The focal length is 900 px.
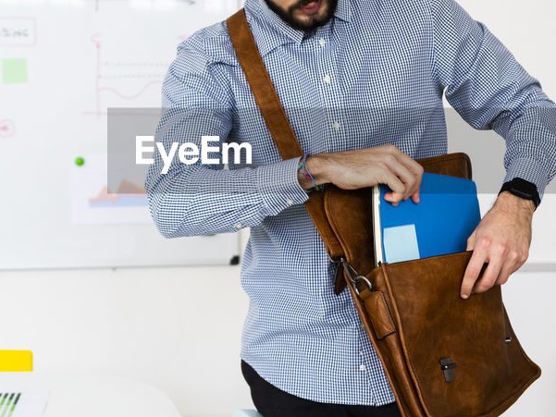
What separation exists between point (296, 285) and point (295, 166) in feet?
0.84

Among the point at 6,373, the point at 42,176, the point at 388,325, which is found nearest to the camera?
the point at 388,325

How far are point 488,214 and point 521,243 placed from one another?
0.07 m

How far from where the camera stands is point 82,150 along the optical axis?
2.73 meters

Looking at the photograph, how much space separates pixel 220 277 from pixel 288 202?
1.48 metres

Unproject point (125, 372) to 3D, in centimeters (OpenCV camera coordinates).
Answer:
(-47, 51, 282)

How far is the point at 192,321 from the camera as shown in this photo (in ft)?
9.30

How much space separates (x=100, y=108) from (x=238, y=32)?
1.24 meters

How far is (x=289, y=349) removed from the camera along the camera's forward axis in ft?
5.07

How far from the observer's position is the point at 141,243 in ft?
9.08

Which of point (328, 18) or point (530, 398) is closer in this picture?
point (328, 18)

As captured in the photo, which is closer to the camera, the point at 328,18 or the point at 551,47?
the point at 328,18

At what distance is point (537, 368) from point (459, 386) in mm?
236

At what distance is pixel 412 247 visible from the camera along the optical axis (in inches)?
55.7

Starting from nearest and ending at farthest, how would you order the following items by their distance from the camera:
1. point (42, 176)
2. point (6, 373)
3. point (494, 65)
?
point (494, 65) → point (6, 373) → point (42, 176)

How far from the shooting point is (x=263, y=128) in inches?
62.1

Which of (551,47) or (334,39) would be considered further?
(551,47)

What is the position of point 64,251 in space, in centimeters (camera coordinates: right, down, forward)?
(-65, 13, 274)

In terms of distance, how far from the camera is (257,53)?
155 cm

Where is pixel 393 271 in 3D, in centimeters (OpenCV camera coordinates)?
(17, 9, 135)

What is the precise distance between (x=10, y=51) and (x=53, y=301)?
0.77 metres

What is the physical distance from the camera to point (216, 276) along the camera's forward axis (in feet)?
9.28

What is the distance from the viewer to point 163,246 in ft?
9.12
